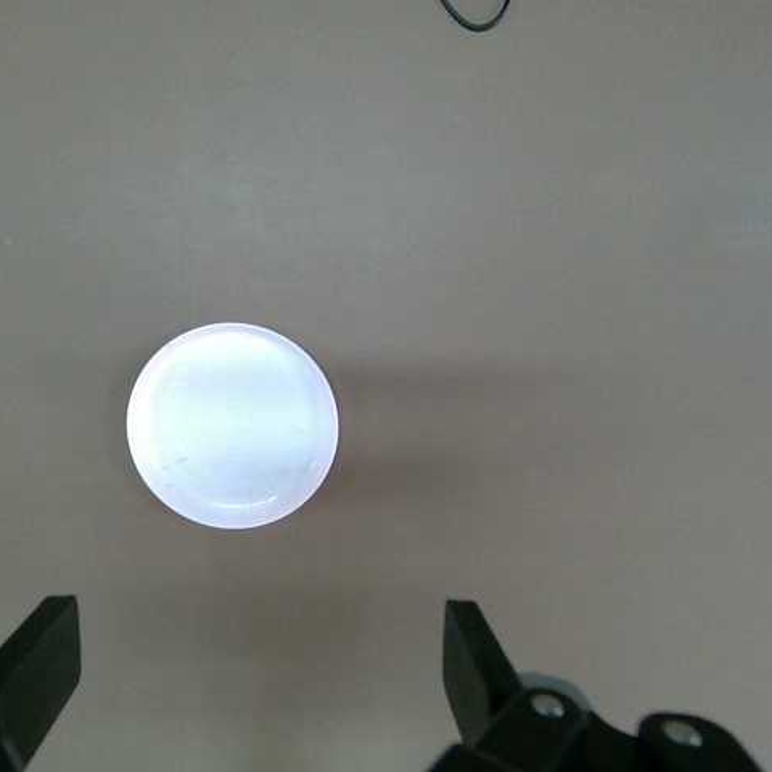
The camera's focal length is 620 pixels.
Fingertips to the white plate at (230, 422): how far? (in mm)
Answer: 401
